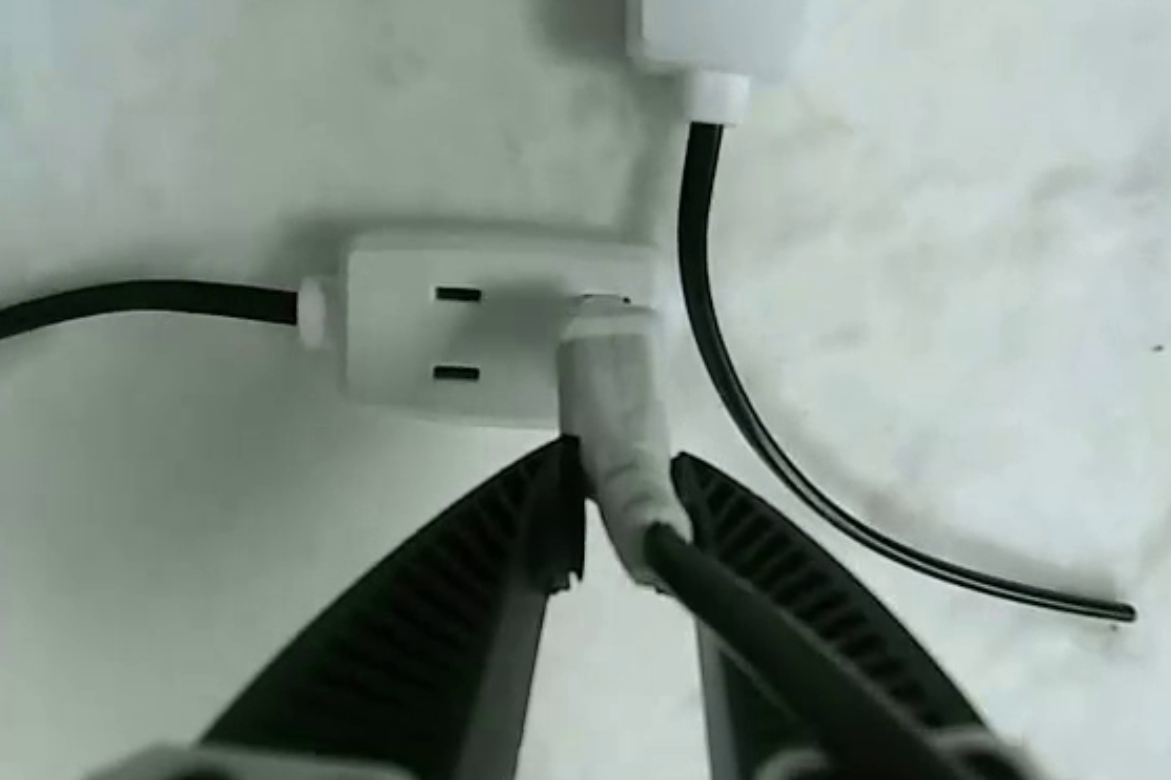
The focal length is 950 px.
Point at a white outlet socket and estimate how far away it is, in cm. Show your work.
Pixel: (448, 318)
Opposite edges: (475, 422), (491, 234)
Apparent size = sqrt((491 - 475)^2 + (422 - 234)^2) = 189 px
Physical size: about 2.9 cm
Distance = focal length * physical size / apparent size = 950 * 2.9 / 189 = 14.6 cm
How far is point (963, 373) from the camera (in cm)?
16.3
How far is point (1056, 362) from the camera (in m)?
0.163
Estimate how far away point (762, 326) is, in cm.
16.1
